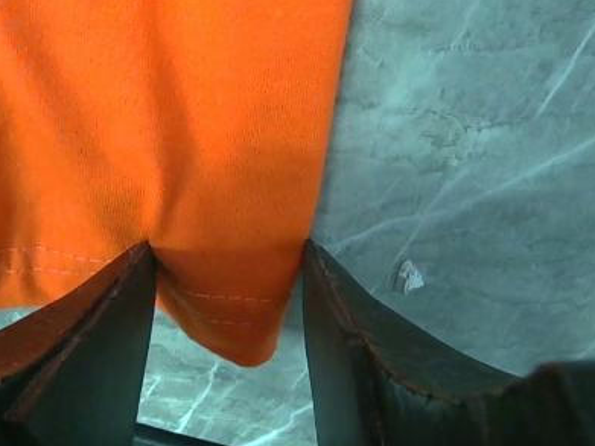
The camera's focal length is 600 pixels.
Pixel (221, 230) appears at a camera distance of 140 millimetres.
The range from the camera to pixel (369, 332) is 93 millimetres.
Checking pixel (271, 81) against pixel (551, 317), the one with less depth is pixel (271, 81).
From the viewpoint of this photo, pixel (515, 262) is 145 millimetres away.
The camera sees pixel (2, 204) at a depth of 144 millimetres.
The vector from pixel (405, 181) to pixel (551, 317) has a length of 50 millimetres.
